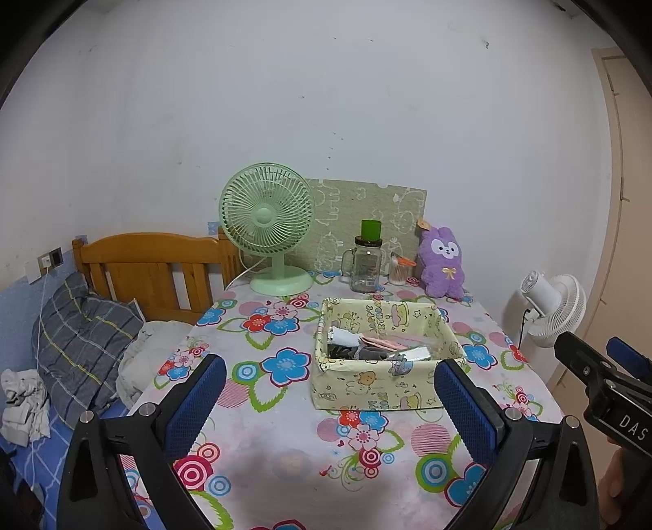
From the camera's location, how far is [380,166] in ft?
2.168

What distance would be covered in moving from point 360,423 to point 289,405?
0.102 m

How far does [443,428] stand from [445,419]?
18 mm

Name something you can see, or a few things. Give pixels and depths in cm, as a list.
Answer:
- green desk fan (267,228): 51.4 cm
- pale yellow fabric storage box (366,387): 28.1 cm
- small toothpick jar (399,271): 70.2 cm
- table (285,428): 28.5 cm
- purple plush rabbit (442,262): 64.5 cm

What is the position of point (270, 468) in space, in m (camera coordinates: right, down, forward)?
(-0.067, 0.211, 0.227)

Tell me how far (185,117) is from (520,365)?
113.3 cm

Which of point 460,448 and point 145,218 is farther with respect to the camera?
point 145,218

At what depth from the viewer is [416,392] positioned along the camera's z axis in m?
0.291

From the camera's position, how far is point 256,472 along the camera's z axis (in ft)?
0.720

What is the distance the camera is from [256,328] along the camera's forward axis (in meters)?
0.490

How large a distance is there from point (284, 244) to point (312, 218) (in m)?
0.085

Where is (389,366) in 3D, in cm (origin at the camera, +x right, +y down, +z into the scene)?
(7.0, 9.3, 26.9)

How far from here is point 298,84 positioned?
557 mm

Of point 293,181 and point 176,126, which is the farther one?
point 176,126

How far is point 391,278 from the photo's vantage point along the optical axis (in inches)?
28.60

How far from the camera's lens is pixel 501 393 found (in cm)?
32.2

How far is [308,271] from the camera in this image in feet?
2.551

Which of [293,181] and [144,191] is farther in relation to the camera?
[144,191]
